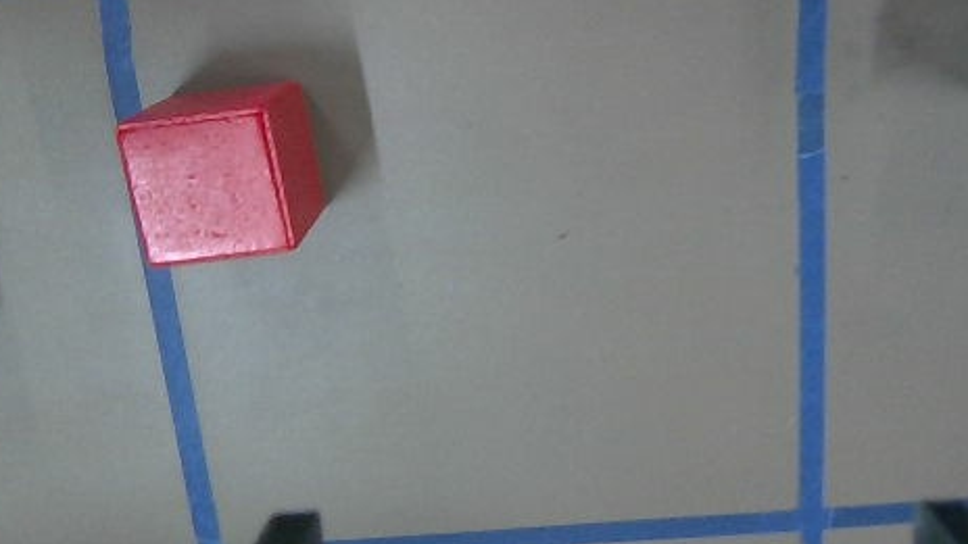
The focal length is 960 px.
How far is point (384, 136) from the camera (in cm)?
35.2
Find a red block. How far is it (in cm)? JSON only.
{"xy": [218, 163], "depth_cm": 30.4}
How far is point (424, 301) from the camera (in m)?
0.369
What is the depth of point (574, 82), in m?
0.347
